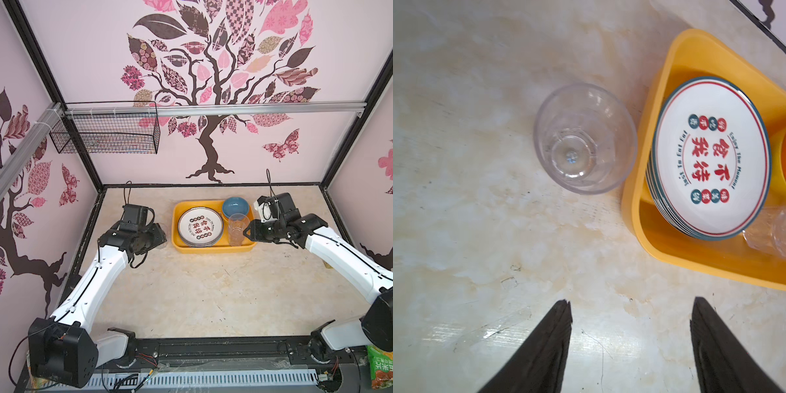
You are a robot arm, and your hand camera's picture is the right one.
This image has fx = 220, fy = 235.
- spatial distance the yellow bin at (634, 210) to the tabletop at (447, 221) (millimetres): 177
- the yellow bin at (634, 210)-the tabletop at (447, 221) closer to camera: yellow bin
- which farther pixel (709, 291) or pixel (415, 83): pixel (709, 291)
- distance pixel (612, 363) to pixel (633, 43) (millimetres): 384
